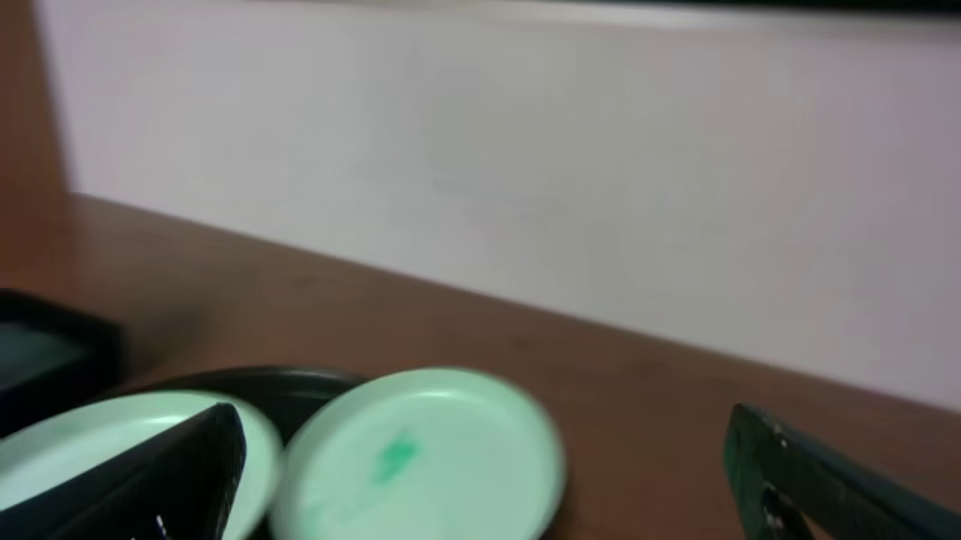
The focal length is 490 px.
how far is the hand from the white plate @ 65,444 at the finger tips
I need it in cm.
38.3 centimeters
